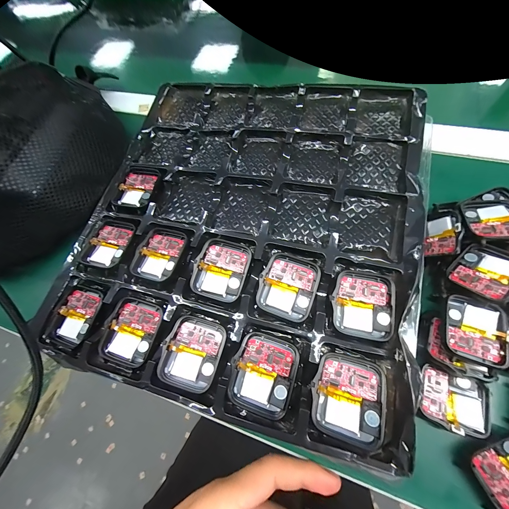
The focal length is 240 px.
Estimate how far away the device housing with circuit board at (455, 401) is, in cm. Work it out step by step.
Opposite edges: (424, 365), (488, 436)
Physical size ≈ 6.5 cm
Size in the image = √((488 - 424)² + (436 - 365)²) = 96 px
Depth = focal length × physical size / size in the image = 240 × 6.5 / 96 = 16.2 cm
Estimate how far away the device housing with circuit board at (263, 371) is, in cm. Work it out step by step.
Opposite edges: (276, 339), (255, 413)
Physical size ≈ 4.6 cm
Size in the image = √((276 - 255)² + (413 - 339)²) = 77 px
Depth = focal length × physical size / size in the image = 240 × 4.6 / 77 = 14.3 cm
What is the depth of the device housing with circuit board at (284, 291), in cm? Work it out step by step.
Opposite edges: (297, 259), (276, 316)
Physical size ≈ 4.1 cm
Size in the image = √((297 - 276)² + (316 - 259)²) = 61 px
Depth = focal length × physical size / size in the image = 240 × 4.1 / 61 = 16.1 cm
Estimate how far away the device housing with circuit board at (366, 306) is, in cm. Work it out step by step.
Opposite edges: (362, 274), (362, 338)
Physical size ≈ 4.1 cm
Size in the image = 338 - 274 = 64 px
Depth = focal length × physical size / size in the image = 240 × 4.1 / 64 = 15.4 cm
